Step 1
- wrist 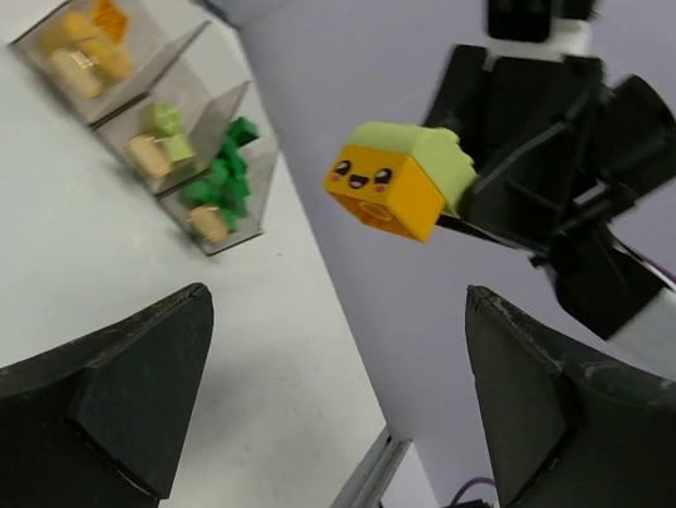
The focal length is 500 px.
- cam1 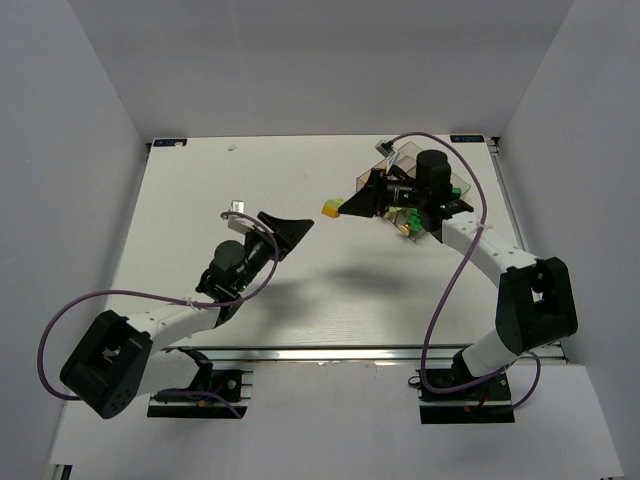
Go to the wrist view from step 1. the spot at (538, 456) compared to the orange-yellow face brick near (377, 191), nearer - The spot at (538, 456)
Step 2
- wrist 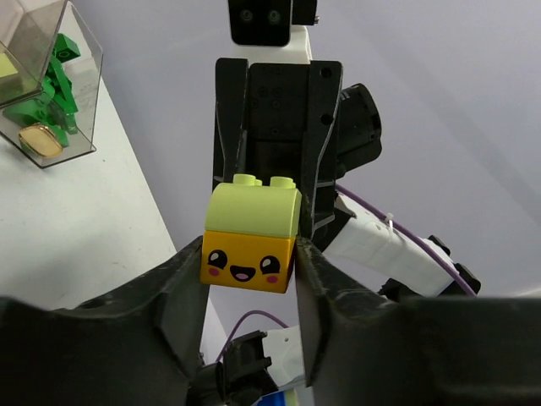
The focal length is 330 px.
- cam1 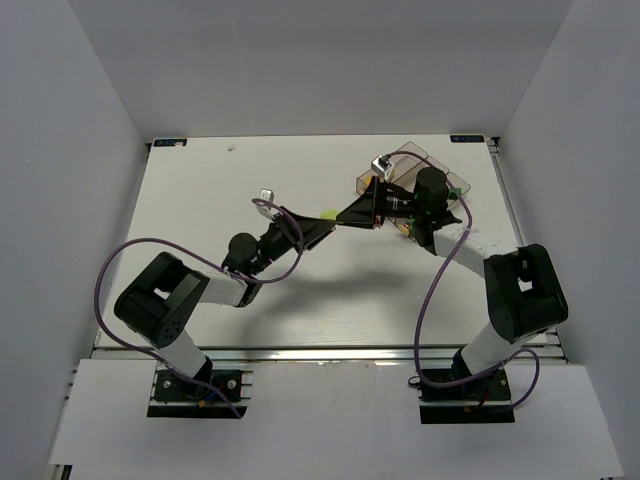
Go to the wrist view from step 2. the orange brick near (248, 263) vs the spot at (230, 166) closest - The orange brick near (248, 263)
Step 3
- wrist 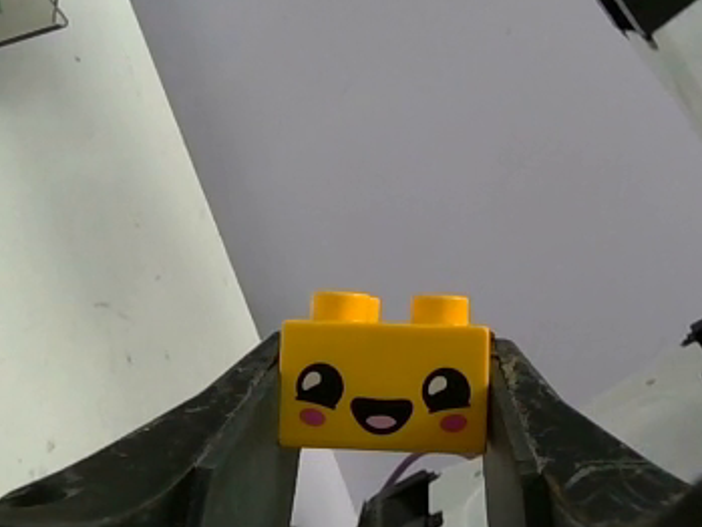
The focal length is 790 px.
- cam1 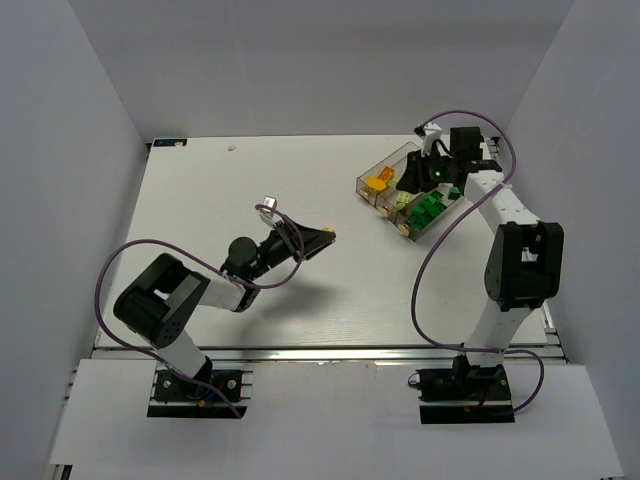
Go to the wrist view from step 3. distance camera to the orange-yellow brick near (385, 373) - 12.2 cm
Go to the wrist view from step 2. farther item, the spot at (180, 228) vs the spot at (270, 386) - The spot at (180, 228)
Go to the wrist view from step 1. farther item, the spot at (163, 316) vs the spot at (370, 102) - The spot at (370, 102)
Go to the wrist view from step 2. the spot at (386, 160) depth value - 70.1 cm
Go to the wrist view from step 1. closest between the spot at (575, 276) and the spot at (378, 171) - The spot at (378, 171)
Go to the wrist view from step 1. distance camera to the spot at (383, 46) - 77.7 cm
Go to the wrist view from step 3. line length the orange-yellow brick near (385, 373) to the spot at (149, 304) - 42.7 cm
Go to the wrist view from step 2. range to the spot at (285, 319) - 81.6 cm
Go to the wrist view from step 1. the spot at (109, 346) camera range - 9.5 cm
